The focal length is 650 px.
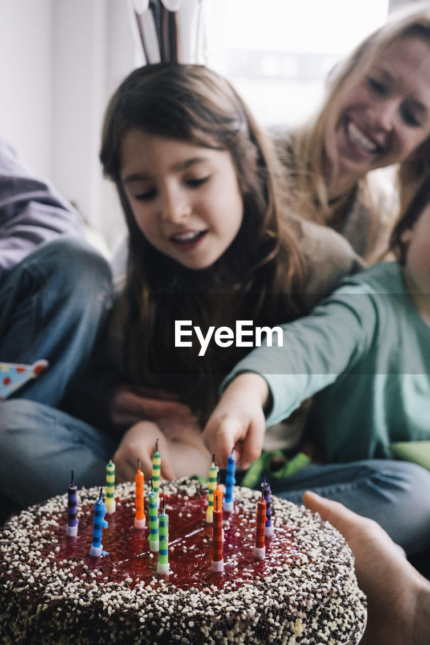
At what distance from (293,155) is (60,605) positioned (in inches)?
32.5

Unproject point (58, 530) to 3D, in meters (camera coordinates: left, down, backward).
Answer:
(0.19, 0.25, -0.79)

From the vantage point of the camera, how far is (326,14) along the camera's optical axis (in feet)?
3.72

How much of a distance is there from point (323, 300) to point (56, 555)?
0.64 meters

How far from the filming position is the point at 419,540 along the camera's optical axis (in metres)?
1.06

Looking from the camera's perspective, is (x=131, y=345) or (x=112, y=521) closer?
(x=112, y=521)

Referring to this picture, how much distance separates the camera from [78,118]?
118cm

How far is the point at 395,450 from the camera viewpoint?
1.14 meters

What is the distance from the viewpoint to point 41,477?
105 cm

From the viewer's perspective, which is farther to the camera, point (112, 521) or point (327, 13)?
point (327, 13)

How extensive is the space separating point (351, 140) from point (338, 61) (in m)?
0.13

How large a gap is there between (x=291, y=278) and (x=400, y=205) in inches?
9.1

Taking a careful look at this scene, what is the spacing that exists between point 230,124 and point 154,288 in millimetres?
312

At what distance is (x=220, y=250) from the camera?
3.81ft

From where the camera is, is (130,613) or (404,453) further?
(404,453)

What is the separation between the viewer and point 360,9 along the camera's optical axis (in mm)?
1119

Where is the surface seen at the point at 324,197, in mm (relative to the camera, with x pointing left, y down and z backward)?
(-195, -223, -1166)

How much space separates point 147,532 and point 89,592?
0.17m

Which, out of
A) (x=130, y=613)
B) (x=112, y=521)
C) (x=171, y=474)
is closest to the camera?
(x=130, y=613)

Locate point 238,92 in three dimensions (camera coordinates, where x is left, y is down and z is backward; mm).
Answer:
(-40, -395, -1130)

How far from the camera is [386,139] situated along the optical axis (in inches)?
45.0

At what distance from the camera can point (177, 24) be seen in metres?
1.10

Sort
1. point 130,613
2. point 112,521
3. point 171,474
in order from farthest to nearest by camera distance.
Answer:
point 171,474 → point 112,521 → point 130,613
